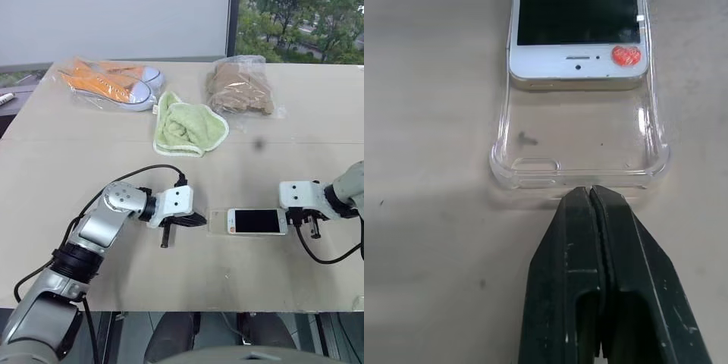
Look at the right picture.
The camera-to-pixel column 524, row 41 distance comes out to 12 centimeters.
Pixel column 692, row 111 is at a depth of 11 centimeters.
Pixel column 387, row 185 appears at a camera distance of 12 centimeters.
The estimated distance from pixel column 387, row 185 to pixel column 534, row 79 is 7 centimeters.
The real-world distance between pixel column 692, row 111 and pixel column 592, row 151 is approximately 4 centimeters.
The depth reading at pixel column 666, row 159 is 11 centimeters.
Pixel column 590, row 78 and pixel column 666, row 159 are 4 centimeters apart.
